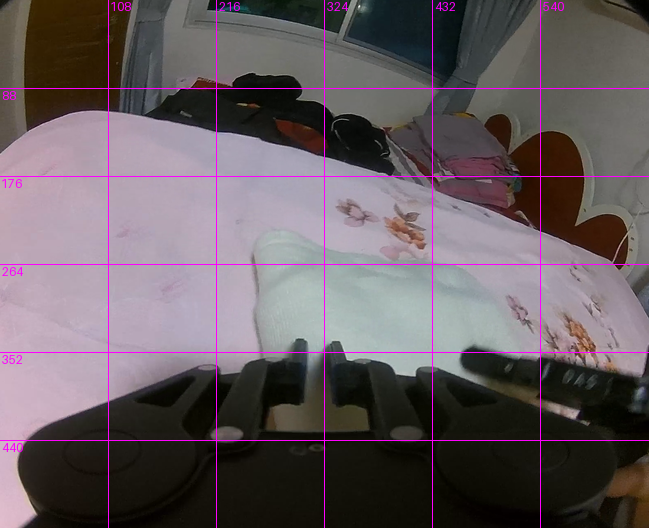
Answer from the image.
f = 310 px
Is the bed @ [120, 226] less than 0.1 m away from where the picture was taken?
no
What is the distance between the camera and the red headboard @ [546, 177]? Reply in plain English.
Somewhere near 1.33 m.
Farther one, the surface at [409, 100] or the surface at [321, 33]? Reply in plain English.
The surface at [409, 100] is farther.
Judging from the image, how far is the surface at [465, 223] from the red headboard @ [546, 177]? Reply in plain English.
Estimated: 1.41 m.
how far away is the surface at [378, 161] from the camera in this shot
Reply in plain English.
Maybe 1.18 m.
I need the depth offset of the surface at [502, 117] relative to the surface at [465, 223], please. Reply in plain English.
The surface at [502, 117] sits 1.19 m further back.
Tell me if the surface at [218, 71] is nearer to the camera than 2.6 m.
yes
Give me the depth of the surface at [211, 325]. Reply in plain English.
The depth is 0.20 m.
